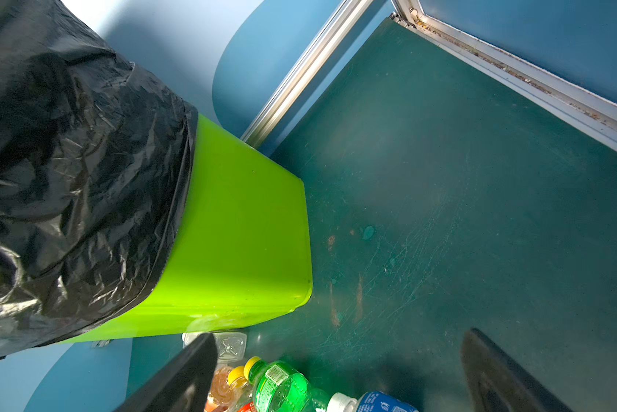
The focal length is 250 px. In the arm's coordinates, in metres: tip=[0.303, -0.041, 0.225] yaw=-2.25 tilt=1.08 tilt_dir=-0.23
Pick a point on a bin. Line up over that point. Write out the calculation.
Bin: pixel (237, 276)
Going straight down, the gripper lands at: (467, 334)
Offset right in the image ≈ -0.216 m
Offset up in the image ≈ 0.062 m
Image right, in the arm's axes = (cos(yaw), sin(yaw)) = (cos(-2.25), sin(-2.25)) = (-0.628, -0.778)
Image up, in the arm's axes = (-sin(yaw), cos(yaw)) = (0.778, -0.628)
Move = offset right * image right + offset up * image up = -0.216 * (-0.628, -0.778) + 0.062 * (0.778, -0.628) = (0.184, 0.129) m
Goal = tip + move = (0.303, -0.041) + (0.184, 0.129) = (0.487, 0.088) m
Distance to move = sqrt(0.184^2 + 0.129^2) = 0.225 m
Lined up to begin with (within 0.02 m)? 0.225 >= 0.02, so no
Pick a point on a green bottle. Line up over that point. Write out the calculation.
Green bottle: pixel (290, 403)
Going straight down, the gripper lands at: (467, 334)
Offset right in the image ≈ -0.196 m
Offset up in the image ≈ -0.067 m
Image right, in the arm's axes = (cos(yaw), sin(yaw)) = (cos(-2.25), sin(-2.25)) = (-0.628, -0.778)
Image up, in the arm's axes = (-sin(yaw), cos(yaw)) = (0.778, -0.628)
Move = offset right * image right + offset up * image up = -0.196 * (-0.628, -0.778) + (-0.067) * (0.778, -0.628) = (0.071, 0.195) m
Goal = tip + move = (0.303, -0.041) + (0.071, 0.195) = (0.374, 0.154) m
Distance to move = sqrt(0.071^2 + 0.195^2) = 0.208 m
Lined up to begin with (within 0.02 m)? 0.208 >= 0.02, so no
